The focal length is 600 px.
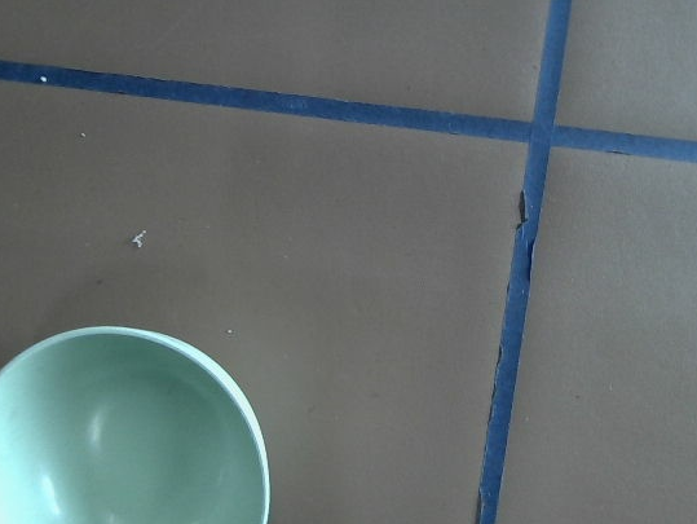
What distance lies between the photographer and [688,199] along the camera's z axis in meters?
0.288

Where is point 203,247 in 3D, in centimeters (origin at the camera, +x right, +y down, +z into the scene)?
(-7.3, -0.7, 29.7)

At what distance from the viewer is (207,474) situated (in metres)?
0.289

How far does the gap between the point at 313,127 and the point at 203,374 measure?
5.09 inches

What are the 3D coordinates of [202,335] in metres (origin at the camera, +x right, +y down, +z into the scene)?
(-0.074, 0.037, 0.300)

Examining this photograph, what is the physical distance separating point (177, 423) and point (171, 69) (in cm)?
17.5

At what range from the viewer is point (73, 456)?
11.21 inches

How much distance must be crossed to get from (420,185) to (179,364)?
14.3 cm

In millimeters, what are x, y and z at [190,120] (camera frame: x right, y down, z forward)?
(-79, -70, 294)

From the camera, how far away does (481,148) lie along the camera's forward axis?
0.952 feet

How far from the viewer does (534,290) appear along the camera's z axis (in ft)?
0.961

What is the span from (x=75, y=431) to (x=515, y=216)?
9.28 inches

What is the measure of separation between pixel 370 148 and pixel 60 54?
0.538 ft

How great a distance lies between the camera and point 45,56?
0.294 metres

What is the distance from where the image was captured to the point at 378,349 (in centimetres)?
29.7

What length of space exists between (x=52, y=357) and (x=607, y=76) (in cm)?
28.3

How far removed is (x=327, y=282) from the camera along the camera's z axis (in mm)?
296

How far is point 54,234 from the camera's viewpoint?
29.9cm
